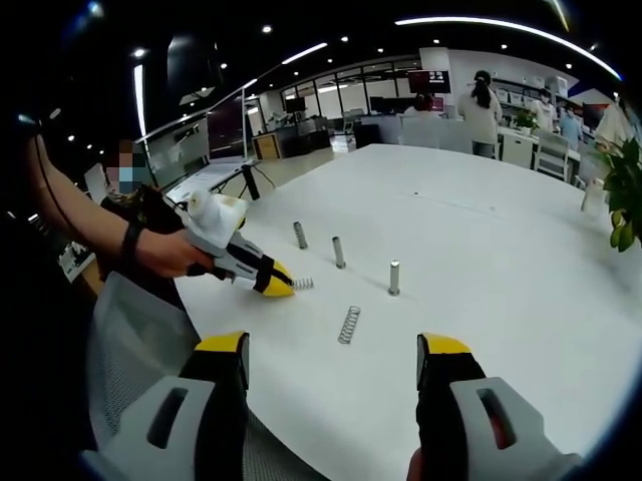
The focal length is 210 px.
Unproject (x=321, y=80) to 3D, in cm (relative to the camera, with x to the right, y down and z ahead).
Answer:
(-22.5, -470.4, 473.8)

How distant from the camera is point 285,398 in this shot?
19.5 centimetres

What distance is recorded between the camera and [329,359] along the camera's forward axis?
23.2 centimetres

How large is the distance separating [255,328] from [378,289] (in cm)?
19.4

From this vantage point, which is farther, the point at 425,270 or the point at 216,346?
the point at 425,270

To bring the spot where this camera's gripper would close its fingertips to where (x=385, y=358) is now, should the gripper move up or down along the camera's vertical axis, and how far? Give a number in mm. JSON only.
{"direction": "down", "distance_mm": 72}

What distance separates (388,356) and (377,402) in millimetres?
60

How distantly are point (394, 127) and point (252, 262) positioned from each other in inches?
179.22

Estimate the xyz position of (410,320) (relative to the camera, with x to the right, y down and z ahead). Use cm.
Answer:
(10.7, 9.9, 25.4)

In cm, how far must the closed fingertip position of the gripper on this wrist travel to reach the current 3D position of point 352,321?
15.4

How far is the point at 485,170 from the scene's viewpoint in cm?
63.1

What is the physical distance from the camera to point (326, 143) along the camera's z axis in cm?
495.1

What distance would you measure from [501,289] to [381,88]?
6.17m

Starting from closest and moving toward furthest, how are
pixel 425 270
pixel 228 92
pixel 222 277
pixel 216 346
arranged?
pixel 216 346
pixel 222 277
pixel 425 270
pixel 228 92

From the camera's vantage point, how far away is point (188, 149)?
437.9cm

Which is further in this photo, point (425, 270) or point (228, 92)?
point (228, 92)

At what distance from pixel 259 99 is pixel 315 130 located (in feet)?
6.87

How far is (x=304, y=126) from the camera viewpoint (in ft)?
15.42

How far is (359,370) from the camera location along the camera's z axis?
21.3 centimetres

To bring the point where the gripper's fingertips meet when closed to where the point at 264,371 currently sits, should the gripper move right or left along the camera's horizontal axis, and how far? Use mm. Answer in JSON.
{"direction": "left", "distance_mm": 87}

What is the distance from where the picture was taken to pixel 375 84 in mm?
4486

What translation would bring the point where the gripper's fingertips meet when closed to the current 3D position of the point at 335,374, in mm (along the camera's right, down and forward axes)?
(3, 89, 89)

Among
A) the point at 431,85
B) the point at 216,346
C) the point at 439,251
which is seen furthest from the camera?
the point at 431,85

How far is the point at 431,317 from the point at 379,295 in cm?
8.4

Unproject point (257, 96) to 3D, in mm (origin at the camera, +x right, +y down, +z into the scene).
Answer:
(-2073, -4274, 4764)

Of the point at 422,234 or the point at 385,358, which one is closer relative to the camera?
the point at 385,358

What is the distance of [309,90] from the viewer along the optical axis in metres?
4.95
